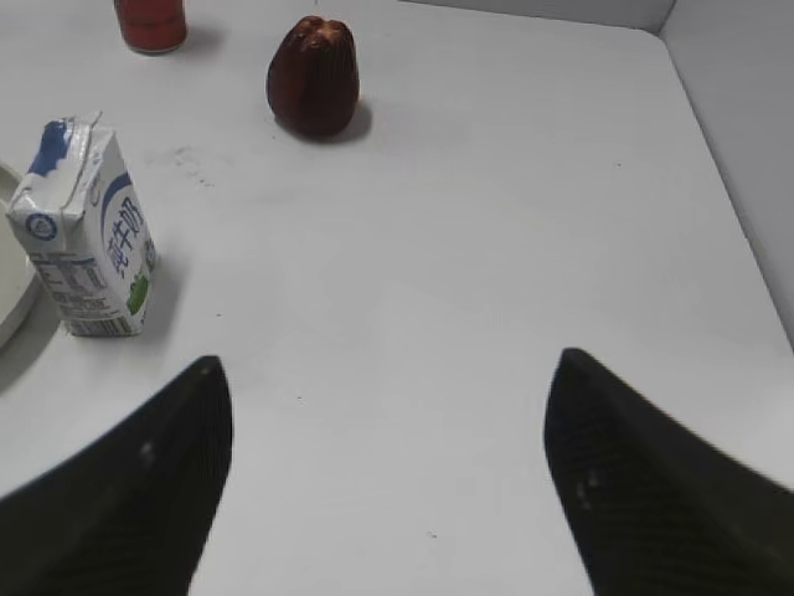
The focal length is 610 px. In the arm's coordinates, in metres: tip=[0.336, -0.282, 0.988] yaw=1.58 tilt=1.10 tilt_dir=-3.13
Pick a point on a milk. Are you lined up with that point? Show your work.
Milk: at (88, 227)
Where the gripper would land if lowered straight down: below the picture
Offset right in the picture ≈ -0.148 m
Offset up in the picture ≈ 0.153 m
Picture right, in the arm's axes = (cos(yaw), sin(yaw)) = (cos(1.58), sin(1.58)) = (-0.009, 1.000)
Picture up, in the arm's axes = (-sin(yaw), cos(yaw)) = (-1.000, -0.009)
Move = offset right × picture right + offset up × picture up = -0.148 × (-0.009, 1.000) + 0.153 × (-1.000, -0.009) = (-0.152, -0.149) m
Goal = tip + move = (0.336, -0.282) + (-0.152, -0.149) = (0.184, -0.431) m
Length of the move = √((-0.152)² + (-0.149)²) = 0.213 m
Lined up (within 0.02 m)? 0.213 ≥ 0.02, so no
